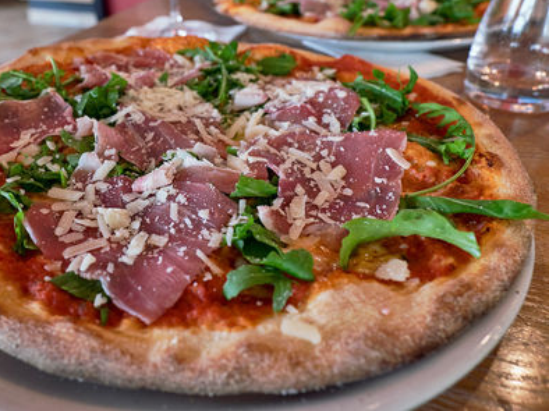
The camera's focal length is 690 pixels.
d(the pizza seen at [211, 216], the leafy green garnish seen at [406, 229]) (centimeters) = 9.3
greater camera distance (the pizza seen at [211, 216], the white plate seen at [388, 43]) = white plate
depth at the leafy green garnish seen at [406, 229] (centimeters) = 31.7
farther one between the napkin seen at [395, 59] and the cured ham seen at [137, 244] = napkin
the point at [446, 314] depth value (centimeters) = 28.6
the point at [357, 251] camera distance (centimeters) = 33.2
